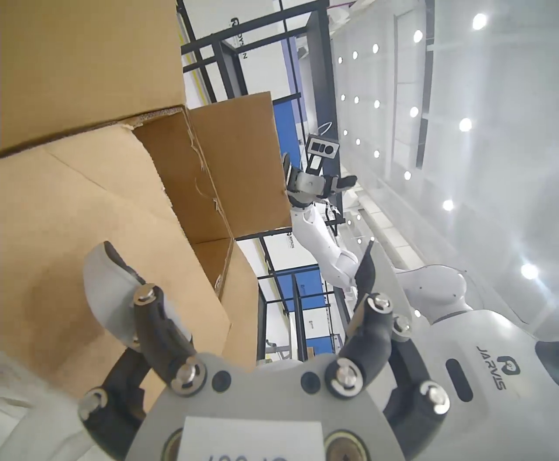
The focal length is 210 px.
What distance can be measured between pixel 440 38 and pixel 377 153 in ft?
8.314

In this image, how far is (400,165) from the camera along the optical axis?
4.935m

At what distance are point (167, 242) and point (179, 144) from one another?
20.3cm

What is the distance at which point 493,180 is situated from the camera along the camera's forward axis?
327.9cm

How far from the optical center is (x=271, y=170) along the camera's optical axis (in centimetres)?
35.7

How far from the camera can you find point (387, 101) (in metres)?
4.592

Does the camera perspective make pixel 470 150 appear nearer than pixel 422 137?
Yes

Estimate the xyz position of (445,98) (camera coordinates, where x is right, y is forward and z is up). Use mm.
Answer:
(3262, 3552, 2476)

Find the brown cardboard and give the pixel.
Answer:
(87, 195)

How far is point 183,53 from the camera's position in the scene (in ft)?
2.134

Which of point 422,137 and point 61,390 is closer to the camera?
point 61,390

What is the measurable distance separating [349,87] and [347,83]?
0.096 meters

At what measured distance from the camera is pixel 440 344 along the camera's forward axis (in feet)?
1.232

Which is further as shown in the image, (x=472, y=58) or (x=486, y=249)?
(x=486, y=249)

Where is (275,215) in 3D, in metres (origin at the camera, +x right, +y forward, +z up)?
(0.016, 0.398, 0.035)

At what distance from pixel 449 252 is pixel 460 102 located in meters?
2.873

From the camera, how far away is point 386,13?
3.791 metres

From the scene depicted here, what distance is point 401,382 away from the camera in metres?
0.070
